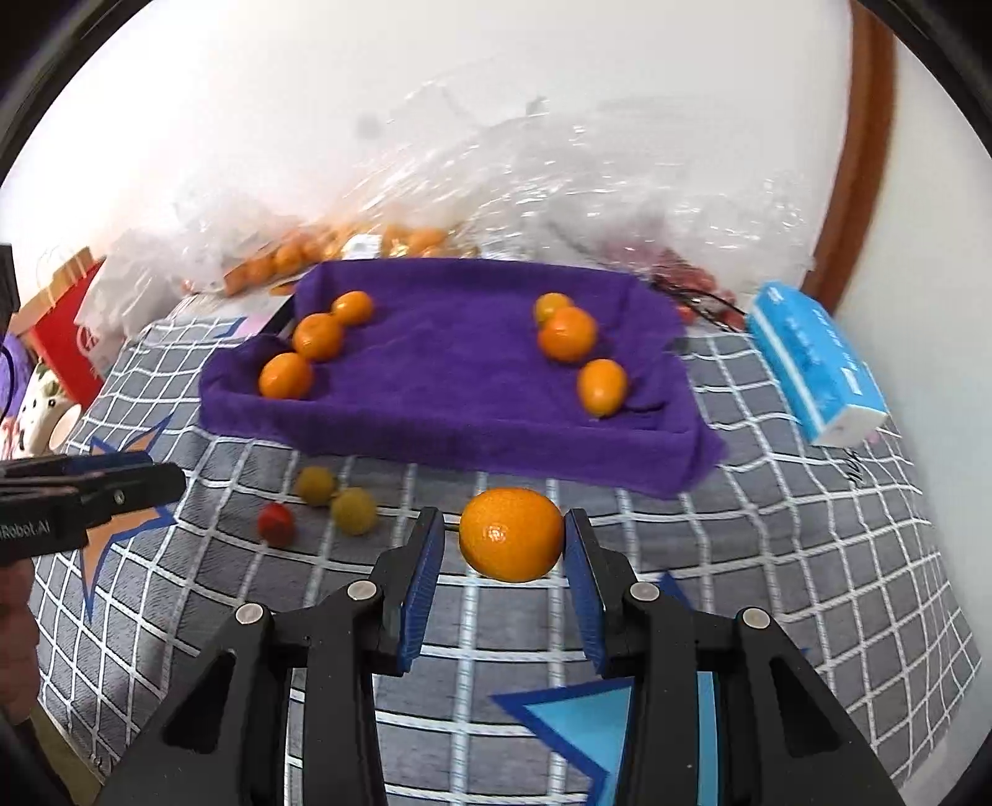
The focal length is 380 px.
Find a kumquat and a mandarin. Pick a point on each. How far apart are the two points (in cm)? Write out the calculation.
Kumquat: pixel (602, 386), depth ≈ 24.2 cm
Mandarin: pixel (512, 535), depth ≈ 10.5 cm
Gap in the image plane ≈ 8.2 cm
Depth gap = 24.2 − 10.5 = 13.7 cm
Straight-line distance = √(gap in the image plane² + depth gap²) = √(8.2² + 13.7²) = 16.0 cm
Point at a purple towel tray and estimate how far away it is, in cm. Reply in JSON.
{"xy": [447, 434], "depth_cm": 21.1}
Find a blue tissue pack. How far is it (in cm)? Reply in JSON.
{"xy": [816, 366], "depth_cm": 22.8}
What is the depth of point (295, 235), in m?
0.409
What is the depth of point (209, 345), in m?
0.312
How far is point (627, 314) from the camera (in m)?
0.315
